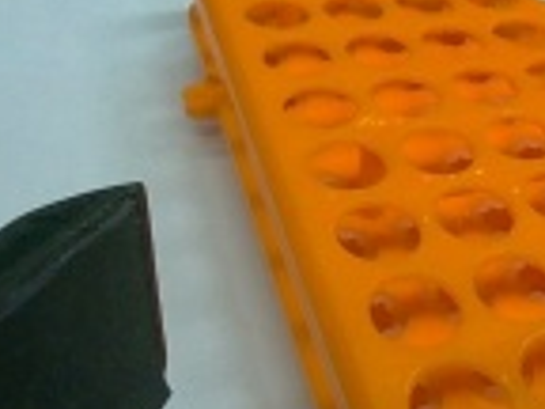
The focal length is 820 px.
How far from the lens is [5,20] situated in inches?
12.87

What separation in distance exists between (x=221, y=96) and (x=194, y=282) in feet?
0.184

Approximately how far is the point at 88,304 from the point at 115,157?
0.194 metres

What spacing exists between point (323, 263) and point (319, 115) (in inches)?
2.13

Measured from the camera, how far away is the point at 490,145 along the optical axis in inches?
7.75

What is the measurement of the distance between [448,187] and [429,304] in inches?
1.28

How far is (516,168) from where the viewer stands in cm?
19.0

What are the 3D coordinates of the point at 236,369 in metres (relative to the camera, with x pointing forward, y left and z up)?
(0.212, 0.008, -0.040)

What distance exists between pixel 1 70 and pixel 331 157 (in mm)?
151

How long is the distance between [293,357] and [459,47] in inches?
3.98

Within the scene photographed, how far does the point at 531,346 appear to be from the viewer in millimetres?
154

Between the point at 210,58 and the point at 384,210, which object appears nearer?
the point at 384,210

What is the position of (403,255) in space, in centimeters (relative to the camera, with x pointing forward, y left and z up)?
(17.5, -2.8, -1.1)

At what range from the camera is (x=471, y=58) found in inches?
8.83

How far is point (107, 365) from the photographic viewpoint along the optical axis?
8.3 centimetres

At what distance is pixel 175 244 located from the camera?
9.59 inches

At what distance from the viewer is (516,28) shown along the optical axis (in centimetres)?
24.0

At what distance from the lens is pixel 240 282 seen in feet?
0.763

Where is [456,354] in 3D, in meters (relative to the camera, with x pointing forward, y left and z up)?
(0.152, -0.034, -0.028)
